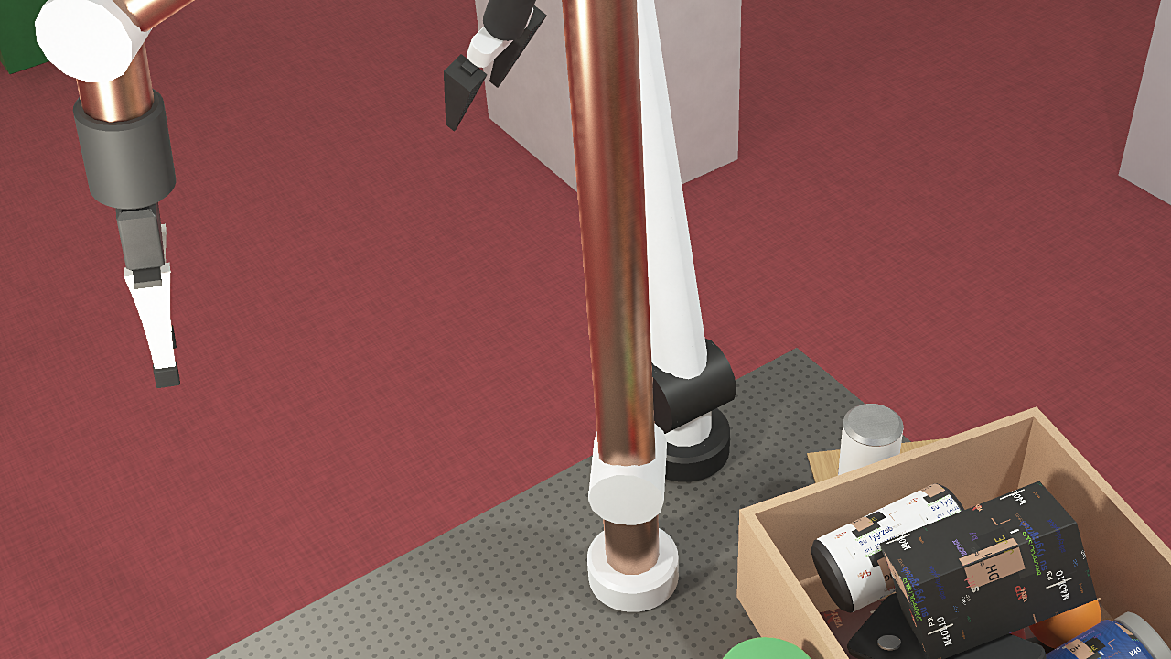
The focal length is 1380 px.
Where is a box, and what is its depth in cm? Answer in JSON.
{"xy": [989, 570], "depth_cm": 106.2}
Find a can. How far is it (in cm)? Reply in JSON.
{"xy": [860, 550], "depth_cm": 112.4}
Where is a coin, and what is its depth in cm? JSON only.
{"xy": [889, 642], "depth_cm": 112.5}
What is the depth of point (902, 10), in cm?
376.5
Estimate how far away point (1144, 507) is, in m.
2.418
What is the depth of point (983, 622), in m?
1.080
